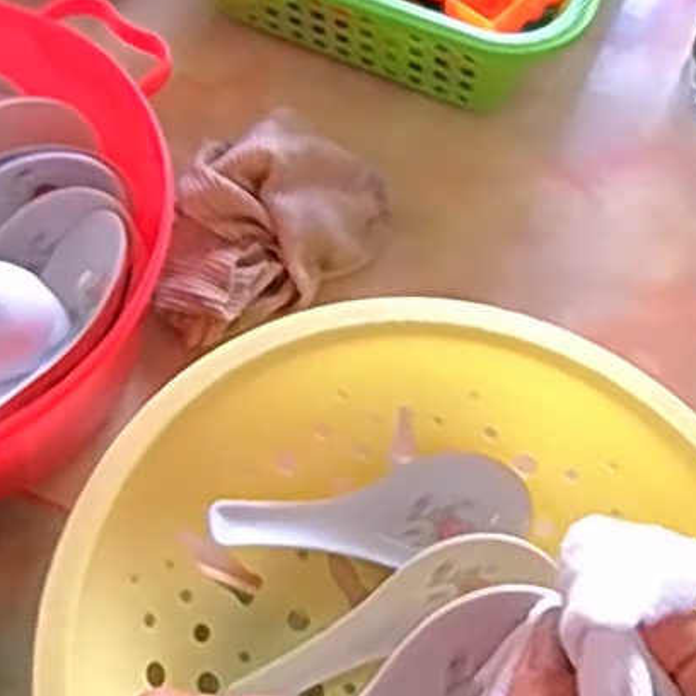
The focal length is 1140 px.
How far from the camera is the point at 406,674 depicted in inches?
12.56

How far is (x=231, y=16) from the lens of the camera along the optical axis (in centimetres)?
57.6

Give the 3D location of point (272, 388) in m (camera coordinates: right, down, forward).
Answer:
(-0.030, 0.014, 0.437)

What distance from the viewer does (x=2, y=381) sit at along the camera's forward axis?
1.351 feet

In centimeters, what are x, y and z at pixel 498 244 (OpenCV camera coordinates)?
(7.0, -5.0, 53.6)

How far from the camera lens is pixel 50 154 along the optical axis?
45.4 centimetres

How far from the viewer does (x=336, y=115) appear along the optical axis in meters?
0.564

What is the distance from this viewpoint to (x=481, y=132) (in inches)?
22.51

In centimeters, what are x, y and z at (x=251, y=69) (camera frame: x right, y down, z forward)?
(-5.1, -14.6, 58.0)

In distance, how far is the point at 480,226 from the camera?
0.539 m

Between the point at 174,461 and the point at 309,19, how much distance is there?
0.799 ft

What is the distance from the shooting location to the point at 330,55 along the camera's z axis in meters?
0.570

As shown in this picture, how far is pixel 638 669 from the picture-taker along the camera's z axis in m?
0.275

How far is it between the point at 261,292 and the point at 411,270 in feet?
0.241
